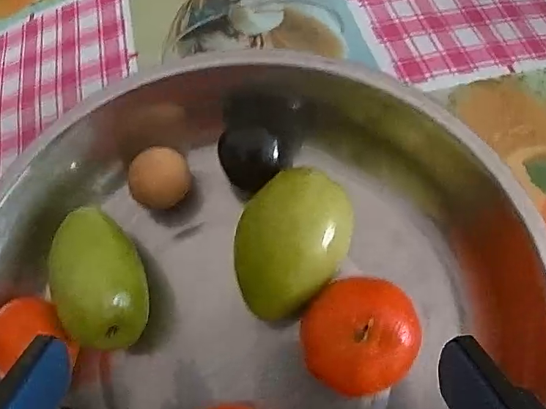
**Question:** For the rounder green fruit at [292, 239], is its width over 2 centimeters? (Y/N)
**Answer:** Y

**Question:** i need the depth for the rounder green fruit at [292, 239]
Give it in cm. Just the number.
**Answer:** 14.4

